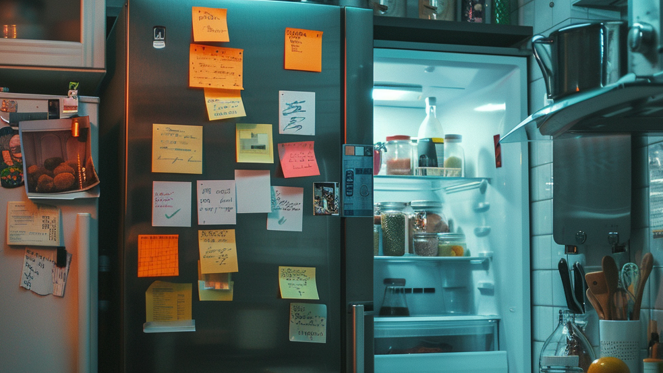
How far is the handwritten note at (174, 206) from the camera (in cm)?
188.5
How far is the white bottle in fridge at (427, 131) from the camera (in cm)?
260.2
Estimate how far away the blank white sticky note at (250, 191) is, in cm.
193.6
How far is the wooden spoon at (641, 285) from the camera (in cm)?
182.5
